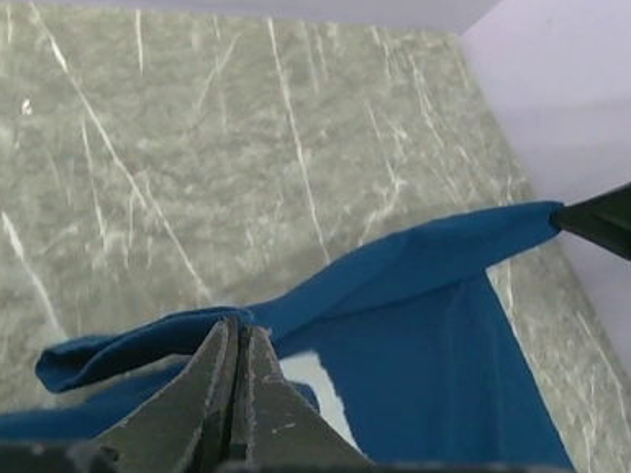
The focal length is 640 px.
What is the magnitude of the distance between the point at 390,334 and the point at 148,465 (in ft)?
1.59

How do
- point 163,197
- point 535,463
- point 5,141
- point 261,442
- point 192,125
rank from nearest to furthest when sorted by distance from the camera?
point 261,442 → point 5,141 → point 163,197 → point 192,125 → point 535,463

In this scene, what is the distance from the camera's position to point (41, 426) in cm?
33.4

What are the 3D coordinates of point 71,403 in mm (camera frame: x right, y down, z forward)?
(-142, 97, 360)

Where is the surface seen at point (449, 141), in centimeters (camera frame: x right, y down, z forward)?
(15.3, -10.8, 75.3)

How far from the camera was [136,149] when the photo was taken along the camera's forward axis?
1.557 feet

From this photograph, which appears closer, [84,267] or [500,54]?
[84,267]

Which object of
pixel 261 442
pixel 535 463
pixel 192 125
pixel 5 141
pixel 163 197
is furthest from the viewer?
pixel 535 463

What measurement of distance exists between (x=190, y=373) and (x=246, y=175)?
434 millimetres

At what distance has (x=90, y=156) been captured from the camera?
448mm

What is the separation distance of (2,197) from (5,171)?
0.78 inches

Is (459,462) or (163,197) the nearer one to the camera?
(163,197)

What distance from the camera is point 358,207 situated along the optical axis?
606mm

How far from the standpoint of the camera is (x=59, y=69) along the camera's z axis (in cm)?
46.3

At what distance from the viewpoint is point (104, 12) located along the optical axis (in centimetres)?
51.2

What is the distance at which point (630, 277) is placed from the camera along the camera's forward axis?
788 millimetres

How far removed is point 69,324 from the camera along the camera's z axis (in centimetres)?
38.7

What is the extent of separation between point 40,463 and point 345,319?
49.2 centimetres

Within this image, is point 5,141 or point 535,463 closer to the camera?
point 5,141

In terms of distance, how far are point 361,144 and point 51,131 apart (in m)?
0.31

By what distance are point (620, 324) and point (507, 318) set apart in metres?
0.21

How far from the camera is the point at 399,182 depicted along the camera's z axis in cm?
66.0

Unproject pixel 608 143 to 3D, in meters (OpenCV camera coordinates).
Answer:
(0.345, -0.110, 0.787)
